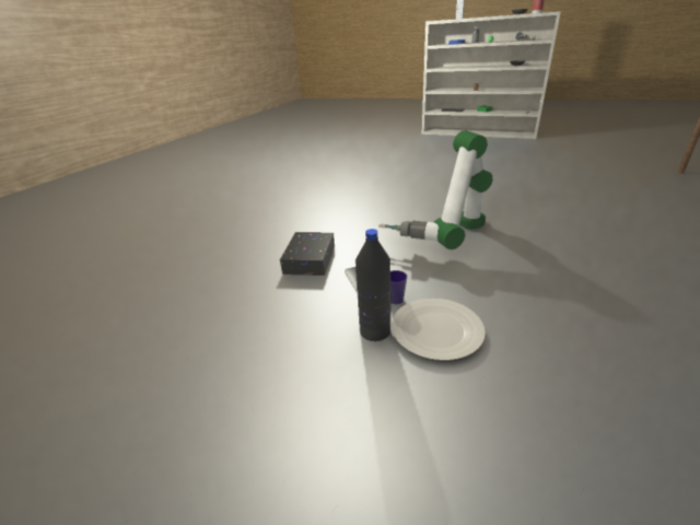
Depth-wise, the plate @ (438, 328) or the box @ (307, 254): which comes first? the plate
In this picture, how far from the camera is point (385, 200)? 1841 millimetres
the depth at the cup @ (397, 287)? 1104 millimetres
